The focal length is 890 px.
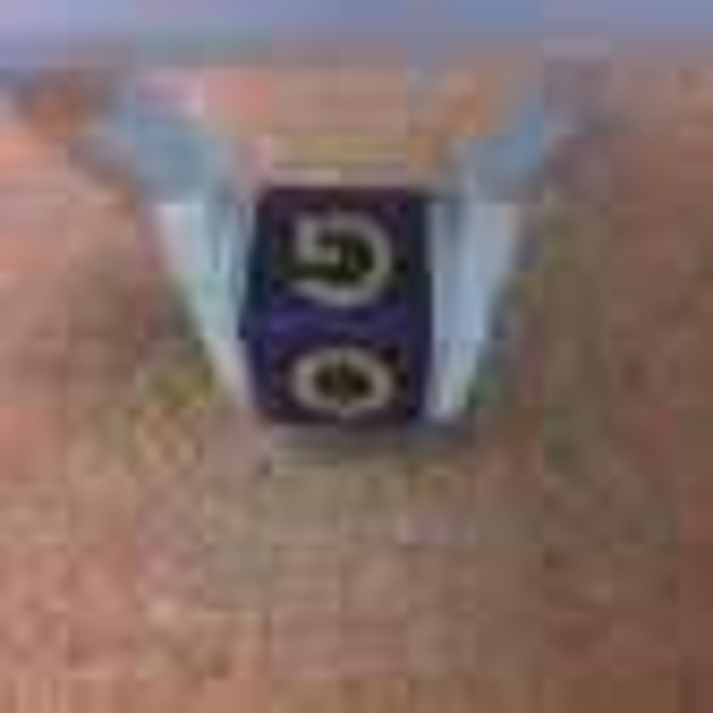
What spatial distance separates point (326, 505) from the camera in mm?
210

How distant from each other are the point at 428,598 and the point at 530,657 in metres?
0.025

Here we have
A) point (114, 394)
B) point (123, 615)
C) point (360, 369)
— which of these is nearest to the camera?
point (360, 369)

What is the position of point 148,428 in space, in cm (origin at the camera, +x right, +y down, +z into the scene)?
(-5.4, 1.8, 22.2)

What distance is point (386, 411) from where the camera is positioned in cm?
19.0

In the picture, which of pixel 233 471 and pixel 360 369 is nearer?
pixel 360 369

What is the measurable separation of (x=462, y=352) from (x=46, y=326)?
12.1 centimetres

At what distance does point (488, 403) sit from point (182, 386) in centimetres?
7.7

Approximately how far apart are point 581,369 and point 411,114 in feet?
0.326

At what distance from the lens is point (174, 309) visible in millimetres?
240

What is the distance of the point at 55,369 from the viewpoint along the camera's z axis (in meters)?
0.231

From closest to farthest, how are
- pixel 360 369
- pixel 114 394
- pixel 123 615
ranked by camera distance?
pixel 360 369
pixel 123 615
pixel 114 394

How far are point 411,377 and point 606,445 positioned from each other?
6.4 centimetres

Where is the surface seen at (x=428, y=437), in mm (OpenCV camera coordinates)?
(16, 19, 218)

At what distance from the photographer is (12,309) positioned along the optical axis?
0.241 meters

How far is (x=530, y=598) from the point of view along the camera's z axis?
0.198 m

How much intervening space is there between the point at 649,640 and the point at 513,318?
86 mm

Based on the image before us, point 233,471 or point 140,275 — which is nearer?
point 233,471

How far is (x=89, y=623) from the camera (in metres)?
0.198

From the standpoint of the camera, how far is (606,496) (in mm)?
209

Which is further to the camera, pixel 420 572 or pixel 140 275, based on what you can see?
pixel 140 275

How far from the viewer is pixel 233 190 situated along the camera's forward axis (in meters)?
0.260

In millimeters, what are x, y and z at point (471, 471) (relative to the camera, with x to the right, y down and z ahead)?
(25, 27, 214)
